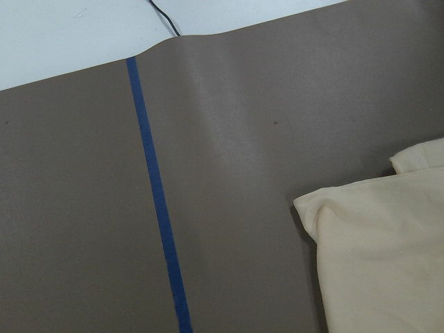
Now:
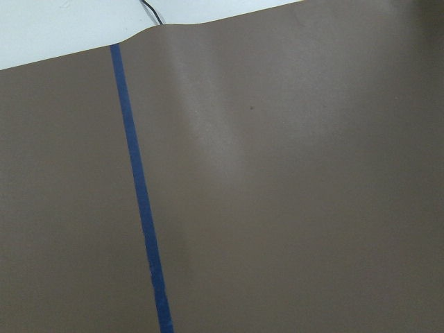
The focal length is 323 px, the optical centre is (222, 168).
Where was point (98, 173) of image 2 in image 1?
[116, 194]
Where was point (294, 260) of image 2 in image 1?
[326, 288]
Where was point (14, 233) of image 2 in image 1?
[31, 259]
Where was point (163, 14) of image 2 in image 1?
[179, 23]
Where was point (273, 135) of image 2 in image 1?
[299, 152]
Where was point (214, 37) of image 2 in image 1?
[233, 47]
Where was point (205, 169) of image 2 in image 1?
[227, 189]
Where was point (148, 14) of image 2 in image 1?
[163, 23]
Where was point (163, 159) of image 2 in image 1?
[183, 179]
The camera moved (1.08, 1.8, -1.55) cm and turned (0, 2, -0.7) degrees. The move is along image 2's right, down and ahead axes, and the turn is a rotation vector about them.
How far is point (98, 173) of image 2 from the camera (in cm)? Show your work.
Match in image 1: (116, 194)
Lens distortion: small
Without the rotation = (116, 194) rotated by (0, -2, 0.7) degrees = (103, 193)
Shift in y = 193 - 173 = 20 px
Pixels from centre = 193 - 168 = 25 px
Depth = (focal length * move down - pixels from centre * move ahead) / shift = (323 * 1.8 - 25 * (-1.55)) / 20 = (581.4 - (-38.75)) / 20 = 620.15 / 20 = 31.0 cm
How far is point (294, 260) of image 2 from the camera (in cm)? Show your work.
Match in image 1: (326, 288)
Lens distortion: small
Without the rotation = (326, 288) rotated by (0, -2, 0.7) degrees = (312, 288)
Shift in y = 288 - 260 = 28 px
Pixels from centre = 288 - 168 = 120 px
Depth = (focal length * move down - pixels from centre * move ahead) / shift = (323 * 1.8 - 120 * (-1.55)) / 28 = (581.4 - (-186)) / 28 = 767.4 / 28 = 27.4 cm
